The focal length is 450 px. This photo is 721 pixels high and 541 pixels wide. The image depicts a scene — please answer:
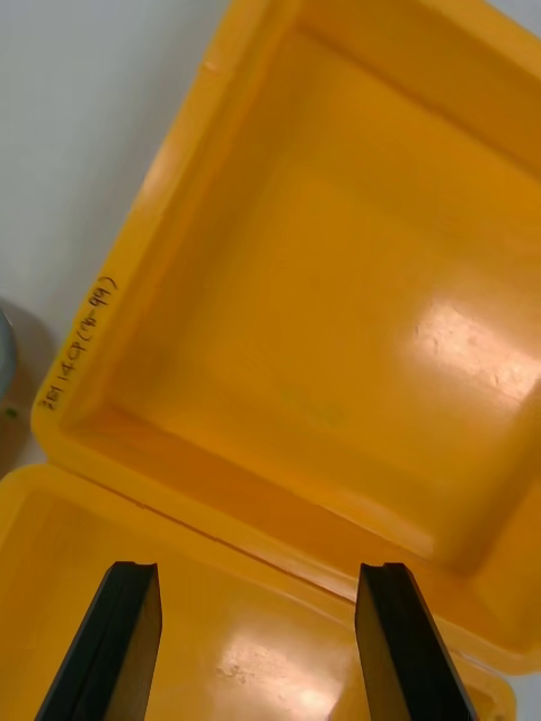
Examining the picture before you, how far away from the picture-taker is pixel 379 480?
0.32 m

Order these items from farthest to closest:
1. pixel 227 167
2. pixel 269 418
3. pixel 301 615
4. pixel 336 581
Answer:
pixel 301 615
pixel 269 418
pixel 227 167
pixel 336 581

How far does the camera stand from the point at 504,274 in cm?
29.7

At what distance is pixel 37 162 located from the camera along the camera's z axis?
274mm

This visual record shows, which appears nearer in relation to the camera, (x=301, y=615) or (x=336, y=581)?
(x=336, y=581)

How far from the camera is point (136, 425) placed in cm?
29.5

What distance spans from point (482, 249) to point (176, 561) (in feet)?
0.99

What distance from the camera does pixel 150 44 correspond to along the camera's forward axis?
0.27 m

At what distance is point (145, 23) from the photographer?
263 millimetres

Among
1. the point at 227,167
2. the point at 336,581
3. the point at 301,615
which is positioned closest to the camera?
the point at 336,581

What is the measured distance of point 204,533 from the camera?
0.25 meters

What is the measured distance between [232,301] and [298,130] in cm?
11.5

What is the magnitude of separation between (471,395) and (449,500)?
0.08 m

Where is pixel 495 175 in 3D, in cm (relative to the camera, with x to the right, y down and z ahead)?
(15.2, -12.0, 28.6)

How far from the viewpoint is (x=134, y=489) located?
0.24 metres

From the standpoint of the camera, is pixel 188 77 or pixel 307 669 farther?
pixel 307 669

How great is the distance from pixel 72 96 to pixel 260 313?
0.577 ft

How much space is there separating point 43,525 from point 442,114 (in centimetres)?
38.3

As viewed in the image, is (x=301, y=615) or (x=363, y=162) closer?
(x=363, y=162)

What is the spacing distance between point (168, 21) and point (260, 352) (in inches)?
8.20

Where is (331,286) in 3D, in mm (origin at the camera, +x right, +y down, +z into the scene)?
(47, -48, 294)

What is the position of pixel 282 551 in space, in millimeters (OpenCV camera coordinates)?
(12, 109, 254)

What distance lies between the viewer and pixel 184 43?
0.873 feet
